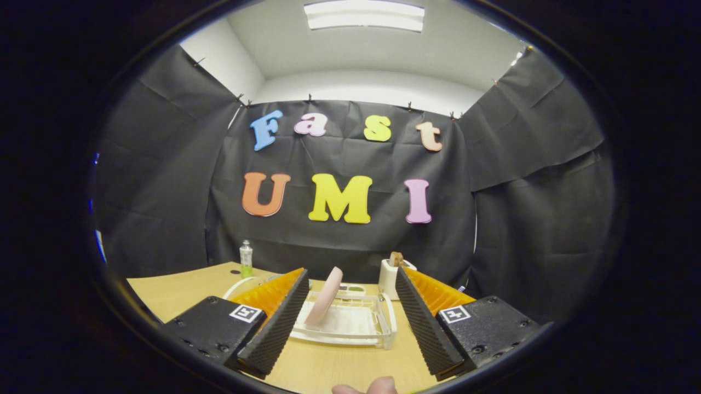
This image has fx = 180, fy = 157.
In this image, the depth of pixel x=220, y=148 is roughly 927 mm.
Looking through the camera, pixel x=337, y=168 is about 1016 mm away.
When the brown spoon handle at x=396, y=258 and pixel x=333, y=156 are compared by camera distance, the farther is pixel x=333, y=156.
Between pixel x=444, y=111 and pixel x=347, y=221, the one lying at greater depth is pixel x=444, y=111.
Looking through the camera, pixel x=273, y=150 is about 1000 mm away.
